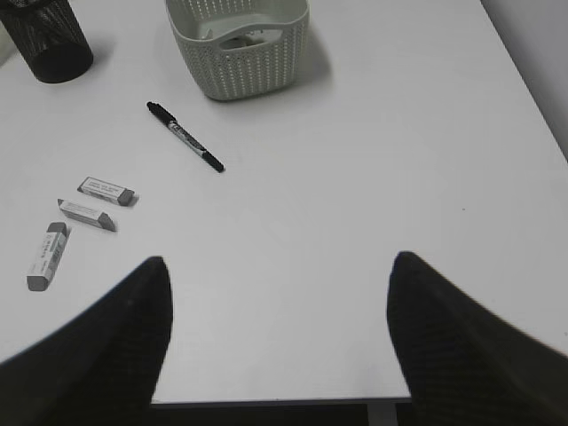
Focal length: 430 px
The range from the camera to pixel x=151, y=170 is 45.8 centimeters.
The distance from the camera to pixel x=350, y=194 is 42.4 centimeters.
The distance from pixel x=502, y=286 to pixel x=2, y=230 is 45.6 centimeters.
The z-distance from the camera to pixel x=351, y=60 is 55.0 centimeters.
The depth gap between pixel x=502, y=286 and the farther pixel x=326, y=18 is 25.2 centimeters.
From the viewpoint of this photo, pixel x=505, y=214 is 40.1 centimeters away.
